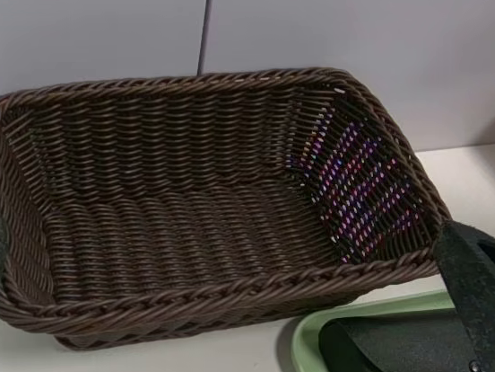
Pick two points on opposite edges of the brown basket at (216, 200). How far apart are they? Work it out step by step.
Actual size ≈ 18.7 cm
Edge pixels: (193, 77), (227, 327)
Size in the image = sqrt((227 - 193)^2 + (327 - 77)^2) = 252 px
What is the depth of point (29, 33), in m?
0.388
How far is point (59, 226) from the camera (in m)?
0.464
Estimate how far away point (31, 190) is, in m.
0.452
